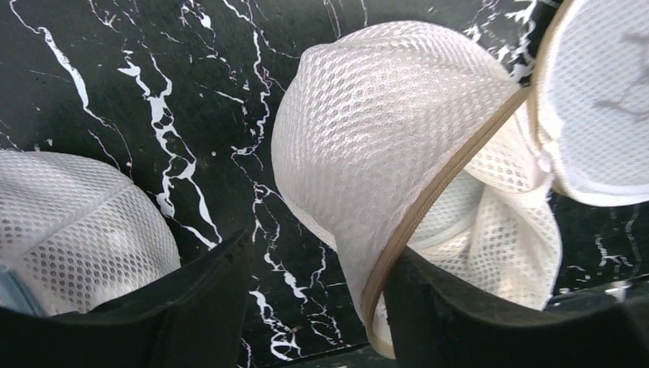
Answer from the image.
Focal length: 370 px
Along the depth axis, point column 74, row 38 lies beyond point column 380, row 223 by 95mm.
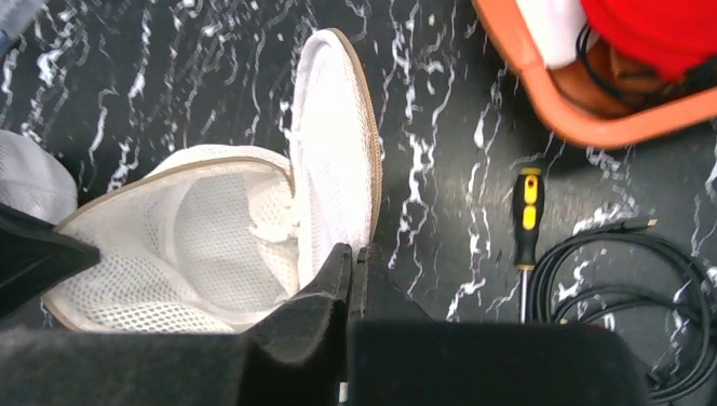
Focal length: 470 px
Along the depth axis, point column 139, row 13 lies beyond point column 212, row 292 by 192mm.
